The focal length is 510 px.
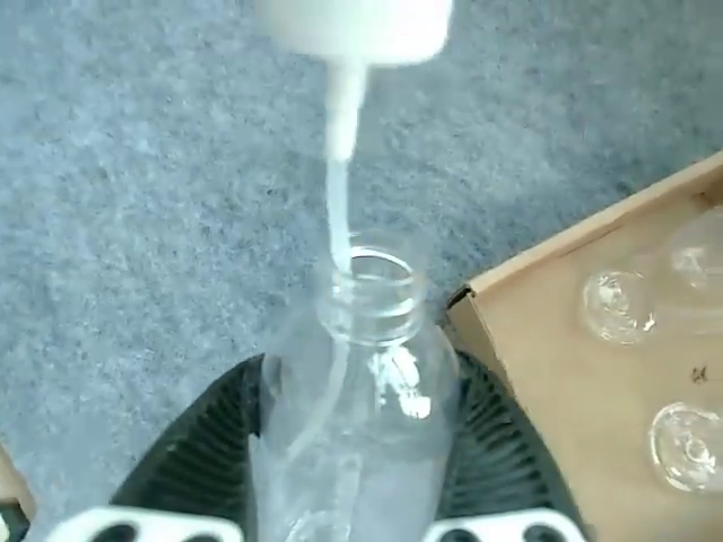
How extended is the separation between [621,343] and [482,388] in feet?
0.512

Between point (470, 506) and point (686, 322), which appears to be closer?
point (470, 506)

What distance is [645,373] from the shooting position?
232 mm

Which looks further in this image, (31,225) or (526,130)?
(526,130)

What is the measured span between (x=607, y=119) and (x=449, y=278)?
0.123m

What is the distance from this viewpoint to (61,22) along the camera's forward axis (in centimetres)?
25.5

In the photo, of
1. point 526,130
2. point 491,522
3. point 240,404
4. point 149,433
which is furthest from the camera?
point 526,130

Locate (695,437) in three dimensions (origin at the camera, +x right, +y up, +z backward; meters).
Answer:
(0.142, -0.074, -0.226)

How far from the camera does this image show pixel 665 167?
0.860 ft

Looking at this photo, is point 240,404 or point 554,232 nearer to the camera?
point 240,404

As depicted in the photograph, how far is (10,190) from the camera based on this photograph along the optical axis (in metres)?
0.231

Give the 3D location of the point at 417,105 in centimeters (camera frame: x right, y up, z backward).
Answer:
(2.2, 8.5, -26.0)

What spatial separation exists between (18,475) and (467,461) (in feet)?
0.648

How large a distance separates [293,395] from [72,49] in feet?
0.786

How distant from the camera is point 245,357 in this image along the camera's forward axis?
0.724 ft

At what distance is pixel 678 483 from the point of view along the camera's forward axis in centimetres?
22.0

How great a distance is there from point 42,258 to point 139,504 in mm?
191

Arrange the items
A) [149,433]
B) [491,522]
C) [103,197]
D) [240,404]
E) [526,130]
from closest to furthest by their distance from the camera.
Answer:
[491,522] < [240,404] < [149,433] < [103,197] < [526,130]

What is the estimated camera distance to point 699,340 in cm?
23.8

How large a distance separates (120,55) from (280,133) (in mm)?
89

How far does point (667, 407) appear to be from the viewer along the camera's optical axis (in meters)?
0.228

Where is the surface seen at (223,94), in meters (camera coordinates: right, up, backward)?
(-0.075, 0.088, -0.252)

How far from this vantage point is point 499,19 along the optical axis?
10.90 inches
